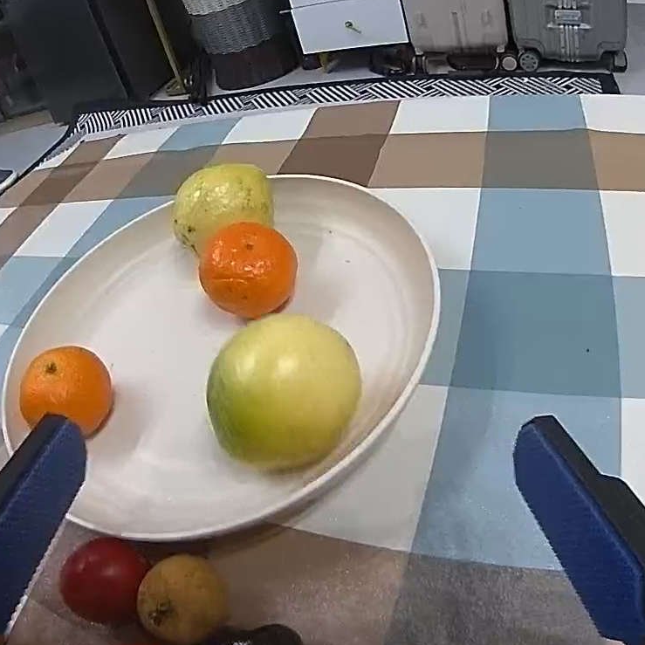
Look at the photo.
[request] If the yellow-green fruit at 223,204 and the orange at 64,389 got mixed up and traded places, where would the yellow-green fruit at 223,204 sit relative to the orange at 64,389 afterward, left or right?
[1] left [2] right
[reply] [1] left
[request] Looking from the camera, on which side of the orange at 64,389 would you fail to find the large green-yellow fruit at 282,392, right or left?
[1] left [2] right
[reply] [1] left
